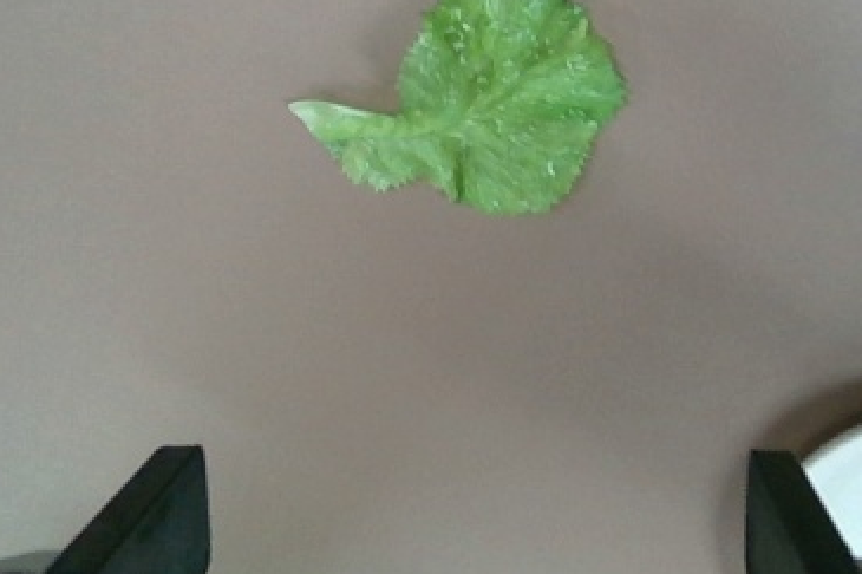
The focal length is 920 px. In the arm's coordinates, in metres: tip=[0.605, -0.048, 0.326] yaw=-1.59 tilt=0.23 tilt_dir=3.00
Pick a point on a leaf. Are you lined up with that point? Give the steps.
Leaf: pixel (513, 86)
Going straight down, the gripper lands at: (530, 81)
Gap right in the picture ≈ -0.009 m
Gap up in the picture ≈ -0.002 m
Picture right, in the arm's axes = (cos(yaw), sin(yaw)) = (cos(-1.59), sin(-1.59)) = (-0.019, -1.000)
Picture up, in the arm's axes = (-sin(yaw), cos(yaw)) = (1.000, -0.019)
Move = gap right × picture right + gap up × picture up = -0.009 × (-0.019, -1.000) + (-0.002) × (1.000, -0.019) = (-0.002, 0.009) m
Goal = tip + move = (0.605, -0.048) + (-0.002, 0.009) = (0.603, -0.039) m
Length of the move = √((-0.002)² + 0.009²) = 0.009 m
Lined up (within 0.02 m)? 0.009 < 0.02, so yes
